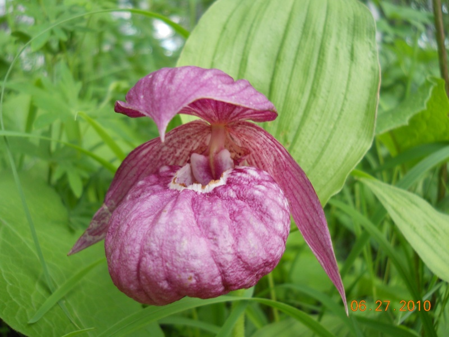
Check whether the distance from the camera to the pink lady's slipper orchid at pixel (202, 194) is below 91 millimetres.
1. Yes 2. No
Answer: 2
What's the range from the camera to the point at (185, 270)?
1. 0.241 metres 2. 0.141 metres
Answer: 2
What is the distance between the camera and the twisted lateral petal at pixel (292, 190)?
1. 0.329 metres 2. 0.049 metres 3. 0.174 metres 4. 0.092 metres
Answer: 3
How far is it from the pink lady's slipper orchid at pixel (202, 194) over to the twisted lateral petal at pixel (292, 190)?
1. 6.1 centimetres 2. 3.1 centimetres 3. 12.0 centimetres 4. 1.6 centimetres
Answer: 2
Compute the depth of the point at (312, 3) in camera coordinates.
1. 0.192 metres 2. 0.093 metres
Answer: 1
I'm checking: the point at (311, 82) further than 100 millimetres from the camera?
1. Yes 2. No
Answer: 1
